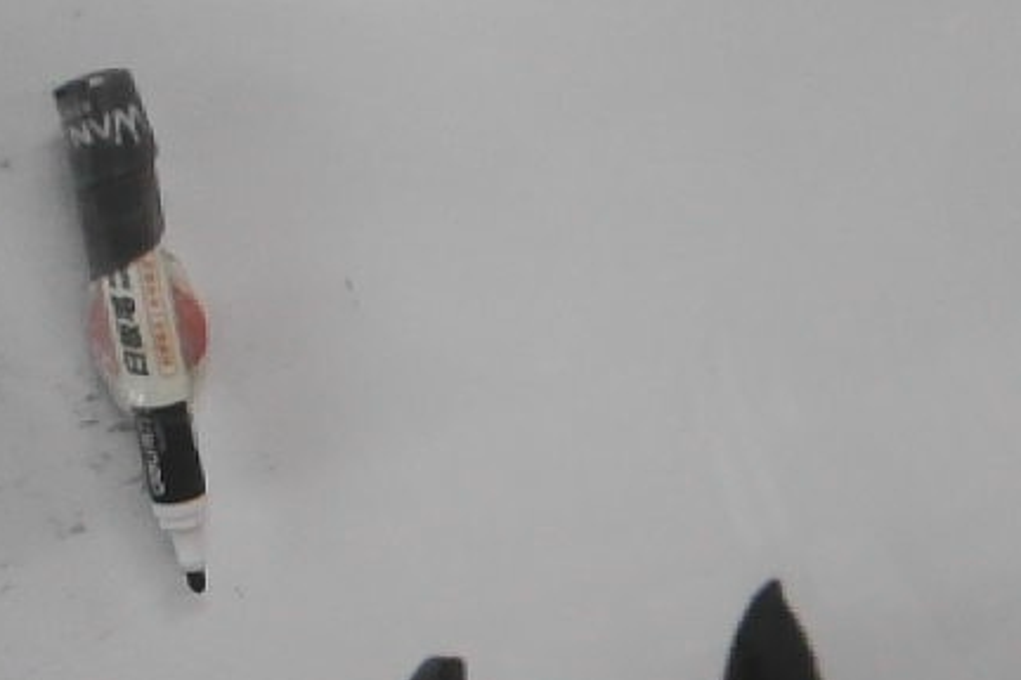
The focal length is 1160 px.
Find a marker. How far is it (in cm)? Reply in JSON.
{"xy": [145, 308], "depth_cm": 29.7}
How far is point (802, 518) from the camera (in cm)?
40.0
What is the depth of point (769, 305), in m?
0.370
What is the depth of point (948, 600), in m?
0.429
